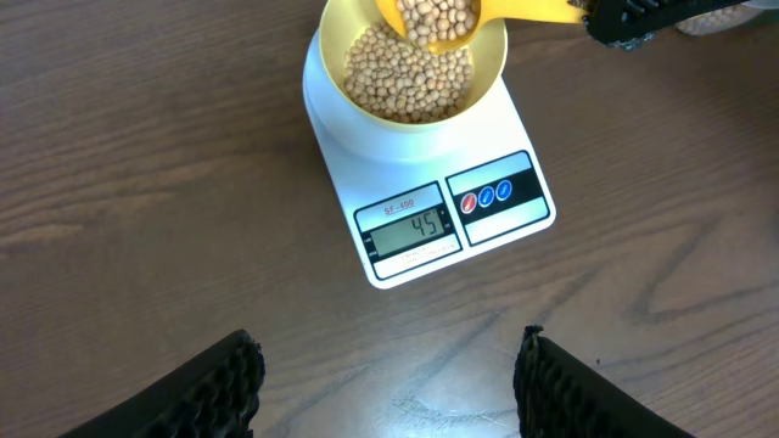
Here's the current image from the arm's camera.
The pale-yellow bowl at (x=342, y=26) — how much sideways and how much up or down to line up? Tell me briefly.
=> Correction is 0.034 m left and 0.073 m up.
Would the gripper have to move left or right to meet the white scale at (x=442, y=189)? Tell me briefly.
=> The answer is right.
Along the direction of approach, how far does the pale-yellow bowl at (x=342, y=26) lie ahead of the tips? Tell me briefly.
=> 0.223 m.
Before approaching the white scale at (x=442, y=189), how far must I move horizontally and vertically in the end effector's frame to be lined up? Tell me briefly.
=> Move the gripper 0.037 m right and 0.037 m down.
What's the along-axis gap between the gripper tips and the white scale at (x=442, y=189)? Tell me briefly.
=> It's 0.204 m.
